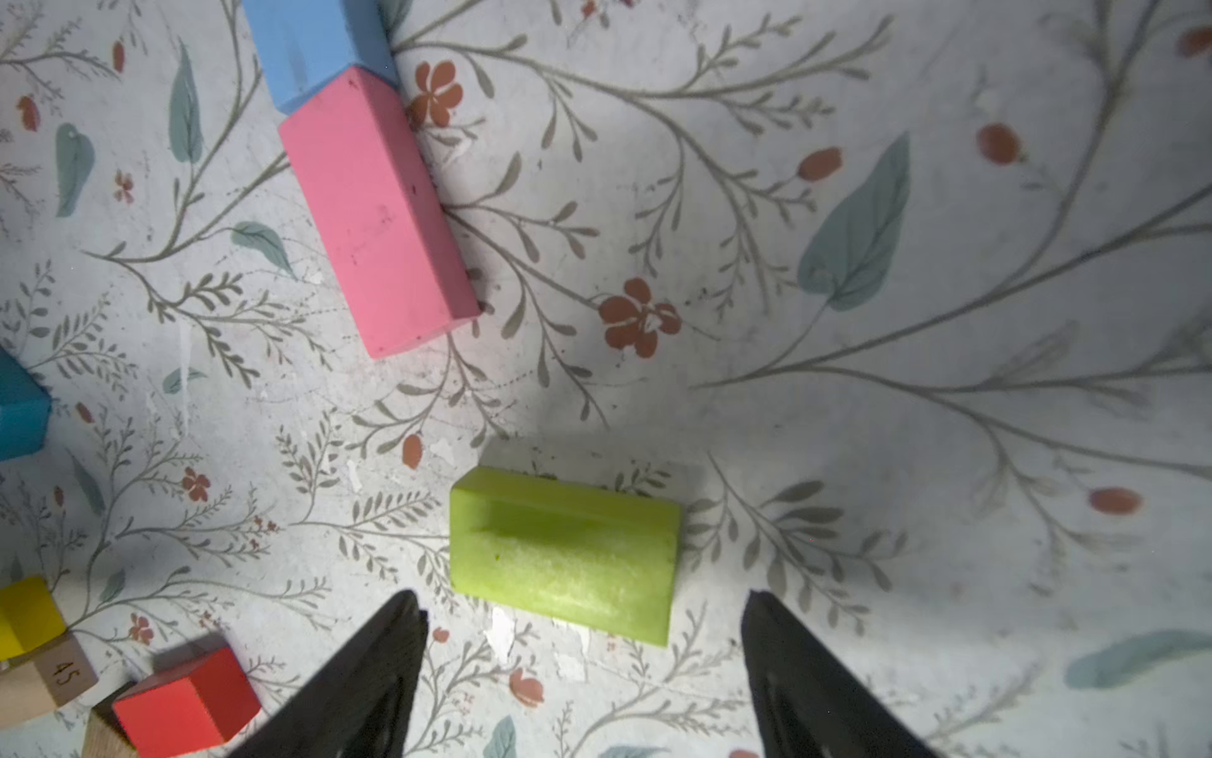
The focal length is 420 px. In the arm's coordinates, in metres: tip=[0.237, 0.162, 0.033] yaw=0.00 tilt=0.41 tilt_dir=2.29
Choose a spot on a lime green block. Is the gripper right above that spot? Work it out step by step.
Lime green block: at (565, 551)
Going straight down, the gripper lands at: (602, 583)
Gap right in the picture: about -0.010 m
Gap up in the picture: about 0.006 m
Picture right, in the arm's axes = (cos(yaw), sin(yaw)) = (cos(0.00), sin(0.00)) = (1.000, 0.000)
Picture up, in the arm's axes = (-sin(yaw), cos(yaw)) = (0.000, 1.000)
Move = gap right * picture right + gap up * picture up = -0.010 * (1.000, 0.000) + 0.006 * (0.000, 1.000) = (-0.010, 0.006) m
Target = tip + move = (0.237, 0.162) + (-0.010, 0.006) = (0.227, 0.168) m
Length of the move = sqrt((-0.010)^2 + 0.006^2) = 0.012 m
Lined up (within 0.02 m)? 0.012 < 0.02, so yes
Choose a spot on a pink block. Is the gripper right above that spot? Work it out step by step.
Pink block: at (347, 138)
Going straight down, the gripper lands at: (602, 583)
Gap right in the picture: about -0.065 m
Gap up in the picture: about 0.101 m
Picture right, in the arm's axes = (cos(yaw), sin(yaw)) = (cos(0.00), sin(0.00)) = (1.000, 0.000)
Picture up, in the arm's axes = (-sin(yaw), cos(yaw)) = (0.000, 1.000)
Move = gap right * picture right + gap up * picture up = -0.065 * (1.000, 0.000) + 0.101 * (0.000, 1.000) = (-0.065, 0.101) m
Target = tip + move = (0.237, 0.162) + (-0.065, 0.101) = (0.172, 0.263) m
Length of the move = sqrt((-0.065)^2 + 0.101^2) = 0.120 m
Lined up (within 0.02 m)? 0.120 >= 0.02, so no
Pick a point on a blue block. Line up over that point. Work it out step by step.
Blue block: at (313, 38)
Going straight down, the gripper lands at: (602, 583)
Gap right in the picture: about -0.072 m
Gap up in the picture: about 0.122 m
Picture right, in the arm's axes = (cos(yaw), sin(yaw)) = (cos(0.00), sin(0.00)) = (1.000, 0.000)
Picture up, in the arm's axes = (-sin(yaw), cos(yaw)) = (0.000, 1.000)
Move = gap right * picture right + gap up * picture up = -0.072 * (1.000, 0.000) + 0.122 * (0.000, 1.000) = (-0.072, 0.122) m
Target = tip + move = (0.237, 0.162) + (-0.072, 0.122) = (0.165, 0.284) m
Length of the move = sqrt((-0.072)^2 + 0.122^2) = 0.142 m
Lined up before the move (within 0.02 m)? 0.142 >= 0.02, so no
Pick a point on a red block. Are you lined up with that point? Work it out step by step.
Red block: at (187, 709)
Going straight down, the gripper lands at: (602, 583)
Gap right in the picture: about -0.166 m
Gap up in the picture: about -0.083 m
Picture right, in the arm's axes = (cos(yaw), sin(yaw)) = (cos(0.00), sin(0.00)) = (1.000, 0.000)
Picture up, in the arm's axes = (-sin(yaw), cos(yaw)) = (0.000, 1.000)
Move = gap right * picture right + gap up * picture up = -0.166 * (1.000, 0.000) + (-0.083) * (0.000, 1.000) = (-0.166, -0.083) m
Target = tip + move = (0.237, 0.162) + (-0.166, -0.083) = (0.071, 0.079) m
Length of the move = sqrt((-0.166)^2 + (-0.083)^2) = 0.186 m
Lined up (within 0.02 m)? 0.186 >= 0.02, so no
